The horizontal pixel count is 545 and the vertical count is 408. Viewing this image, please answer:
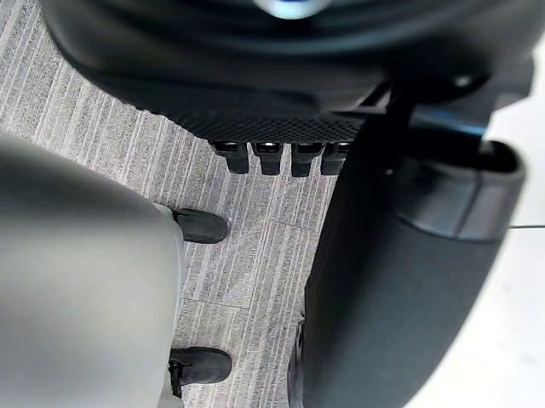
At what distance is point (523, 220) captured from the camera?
0.241 m

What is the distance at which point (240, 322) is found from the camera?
1.841 ft

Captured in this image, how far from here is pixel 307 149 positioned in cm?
11.7

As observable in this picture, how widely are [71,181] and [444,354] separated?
0.603 feet

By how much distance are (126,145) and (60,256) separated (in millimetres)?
487

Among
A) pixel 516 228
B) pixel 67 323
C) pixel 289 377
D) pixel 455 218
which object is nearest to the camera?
pixel 455 218

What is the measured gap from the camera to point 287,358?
0.585m

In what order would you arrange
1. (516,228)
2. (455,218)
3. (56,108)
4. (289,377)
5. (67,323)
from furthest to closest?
1. (56,108)
2. (516,228)
3. (67,323)
4. (289,377)
5. (455,218)

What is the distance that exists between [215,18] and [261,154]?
9.3 centimetres

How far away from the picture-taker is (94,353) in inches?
4.93

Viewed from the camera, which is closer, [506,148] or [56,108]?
[506,148]

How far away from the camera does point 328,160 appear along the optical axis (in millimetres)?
132

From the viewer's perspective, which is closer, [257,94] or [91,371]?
[257,94]

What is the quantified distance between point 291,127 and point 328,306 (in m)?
0.048

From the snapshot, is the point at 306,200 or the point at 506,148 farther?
the point at 306,200

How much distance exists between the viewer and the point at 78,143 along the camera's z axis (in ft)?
1.632

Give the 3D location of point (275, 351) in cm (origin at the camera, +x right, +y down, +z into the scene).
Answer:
(-2.3, 30.9, 57.9)

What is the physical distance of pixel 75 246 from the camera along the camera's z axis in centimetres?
12.6

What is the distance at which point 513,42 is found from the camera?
1.67 inches

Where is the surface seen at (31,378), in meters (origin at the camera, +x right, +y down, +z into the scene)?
(-0.099, 0.063, 0.094)

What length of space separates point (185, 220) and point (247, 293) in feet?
0.691

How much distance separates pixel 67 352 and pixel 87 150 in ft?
1.719

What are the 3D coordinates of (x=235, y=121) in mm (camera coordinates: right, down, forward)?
(-14, -26, 69)
